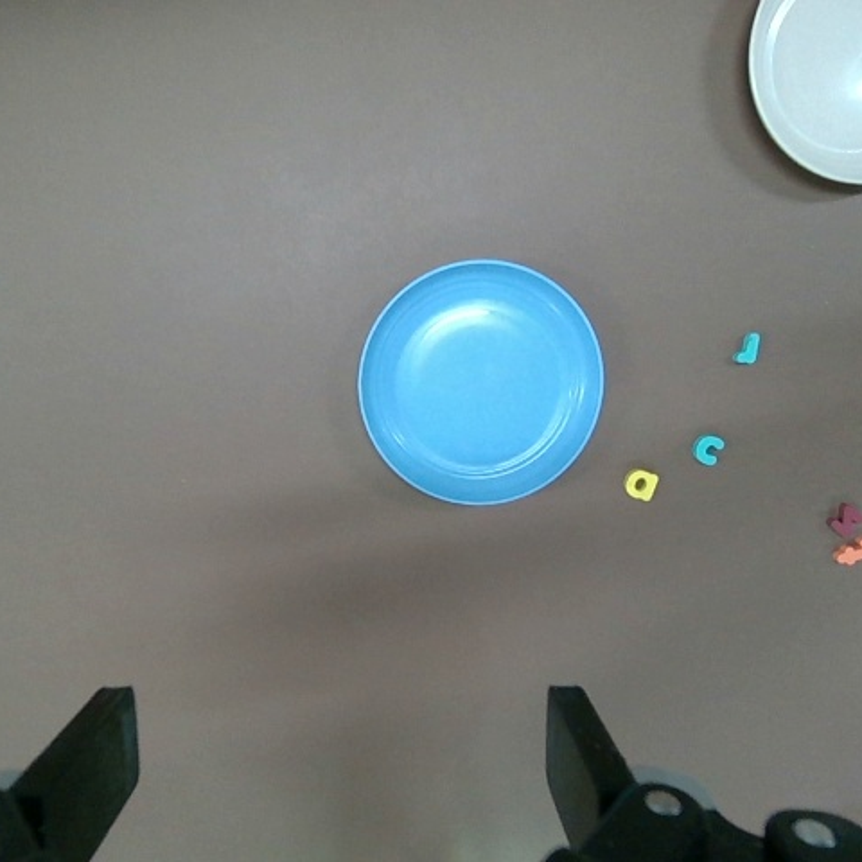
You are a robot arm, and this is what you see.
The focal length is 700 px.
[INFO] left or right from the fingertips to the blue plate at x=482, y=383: Right.
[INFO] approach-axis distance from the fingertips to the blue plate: 42 cm.
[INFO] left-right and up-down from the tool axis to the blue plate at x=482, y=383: 9 cm to the right, 7 cm up.
